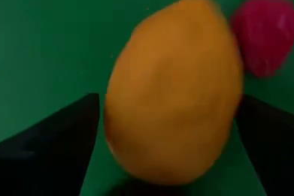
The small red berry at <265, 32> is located 5 cm from the end effector's fingertips.
